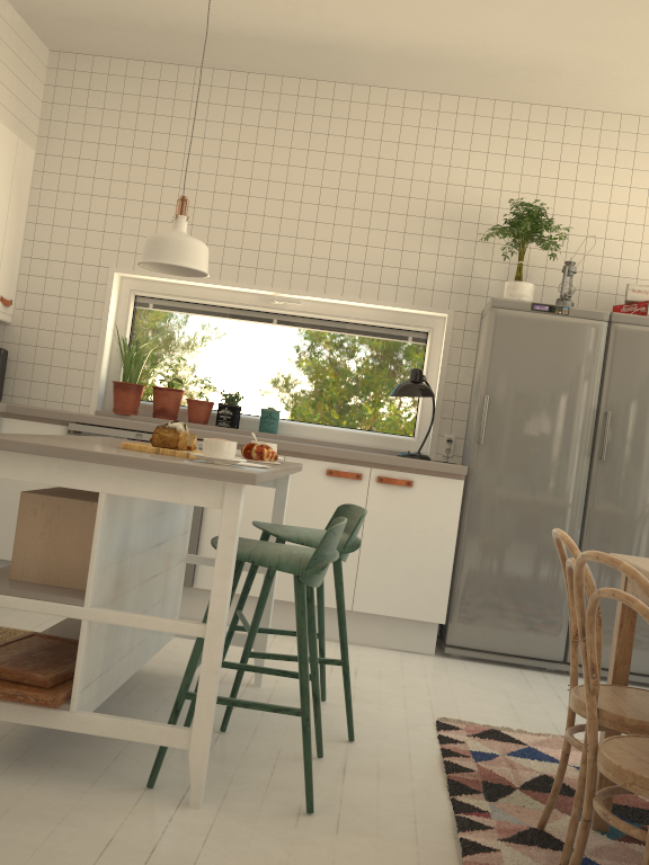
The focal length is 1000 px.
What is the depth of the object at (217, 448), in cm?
278.3
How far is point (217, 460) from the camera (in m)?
2.774
